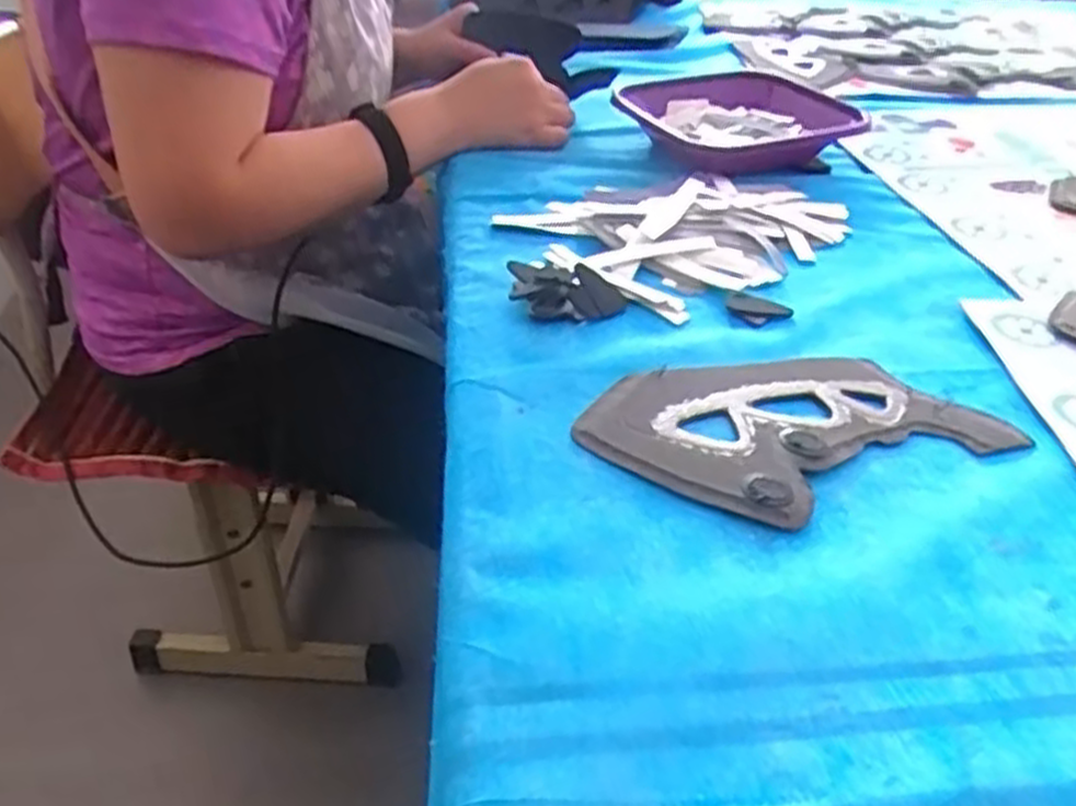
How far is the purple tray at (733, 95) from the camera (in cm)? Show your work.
Edge pixels: (612, 95), (868, 128)
Physical size ≈ 23.3 cm
Apparent size = sqrt((868 - 612)^2 + (128 - 95)^2) = 258 px
Focal length ≈ 880 px
Distance = focal length * physical size / apparent size = 880 * 23.3 / 258 = 79.5 cm
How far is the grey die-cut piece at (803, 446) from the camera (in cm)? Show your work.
Edge pixels: (599, 457), (1013, 425)
Physical size ≈ 21.9 cm
Apparent size = sqrt((1013 - 599)^2 + (457 - 425)^2) = 415 px
Distance = focal length * physical size / apparent size = 880 * 21.9 / 415 = 46.4 cm
